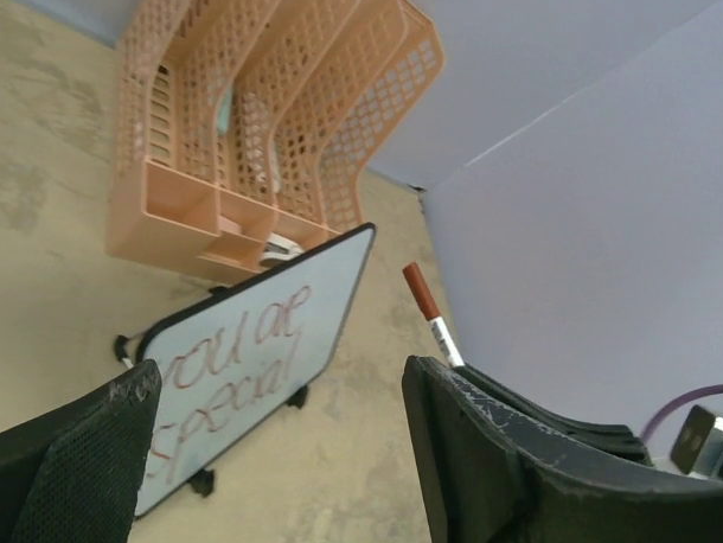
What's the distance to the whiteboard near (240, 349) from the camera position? 41.4 centimetres
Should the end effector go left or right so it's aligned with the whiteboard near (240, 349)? left
